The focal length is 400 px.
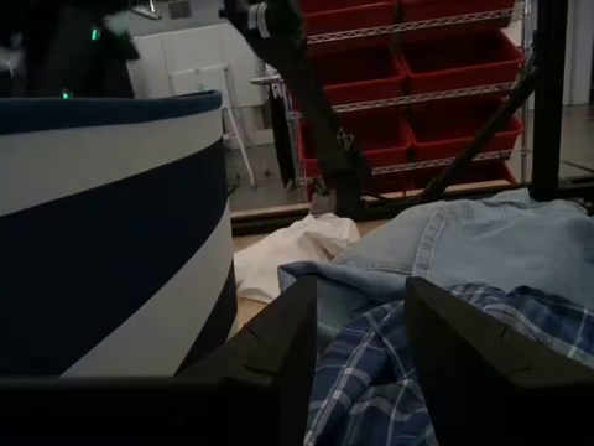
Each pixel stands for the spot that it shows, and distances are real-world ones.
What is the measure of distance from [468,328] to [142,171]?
0.166m

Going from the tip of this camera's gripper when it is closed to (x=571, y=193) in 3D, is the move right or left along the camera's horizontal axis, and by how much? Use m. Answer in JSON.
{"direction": "right", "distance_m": 0.507}

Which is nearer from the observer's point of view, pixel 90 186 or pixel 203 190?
pixel 90 186

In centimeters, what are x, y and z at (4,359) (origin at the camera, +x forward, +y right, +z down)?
(14.0, -9.7, 4.5)

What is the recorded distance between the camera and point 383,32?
1.897 m

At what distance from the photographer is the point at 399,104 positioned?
77.49 inches

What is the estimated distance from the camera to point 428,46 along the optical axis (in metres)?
1.993

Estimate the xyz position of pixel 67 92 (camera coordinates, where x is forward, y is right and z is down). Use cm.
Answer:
(32.0, -17.4, -10.0)

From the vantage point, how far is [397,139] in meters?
2.072

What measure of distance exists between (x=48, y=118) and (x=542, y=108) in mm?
759

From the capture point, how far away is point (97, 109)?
0.163 meters

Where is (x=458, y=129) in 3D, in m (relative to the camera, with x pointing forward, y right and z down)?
(2.025, 0.843, -0.487)

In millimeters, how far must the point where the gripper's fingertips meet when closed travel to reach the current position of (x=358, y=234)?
558

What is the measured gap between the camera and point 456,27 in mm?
1881

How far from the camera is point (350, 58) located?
2.018m

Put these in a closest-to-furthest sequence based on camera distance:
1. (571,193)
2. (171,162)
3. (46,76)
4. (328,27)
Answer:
(171,162), (46,76), (571,193), (328,27)

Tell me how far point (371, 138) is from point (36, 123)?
2.051 meters

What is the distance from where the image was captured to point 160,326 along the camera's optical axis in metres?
0.224

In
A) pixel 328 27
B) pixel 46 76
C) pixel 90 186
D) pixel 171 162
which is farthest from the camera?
pixel 328 27

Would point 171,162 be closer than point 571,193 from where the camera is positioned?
Yes

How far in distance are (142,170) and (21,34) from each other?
190 millimetres

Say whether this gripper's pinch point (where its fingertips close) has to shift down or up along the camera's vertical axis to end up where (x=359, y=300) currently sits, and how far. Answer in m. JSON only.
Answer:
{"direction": "down", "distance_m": 0.057}

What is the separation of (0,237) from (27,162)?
0.025 metres

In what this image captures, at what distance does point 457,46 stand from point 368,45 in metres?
0.463

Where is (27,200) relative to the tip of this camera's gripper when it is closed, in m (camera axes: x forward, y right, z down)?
(0.033, -0.109, -0.028)

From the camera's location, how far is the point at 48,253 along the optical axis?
0.497 ft

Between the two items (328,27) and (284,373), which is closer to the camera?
(284,373)
